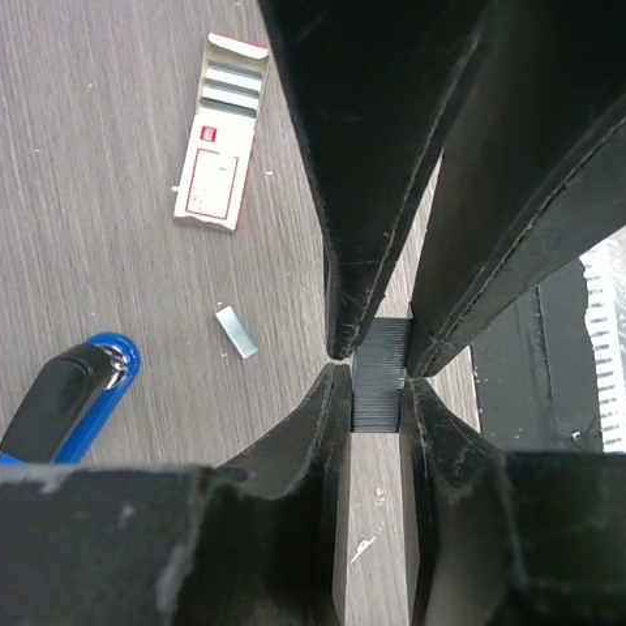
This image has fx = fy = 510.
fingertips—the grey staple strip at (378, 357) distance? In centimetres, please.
~3.2 centimetres

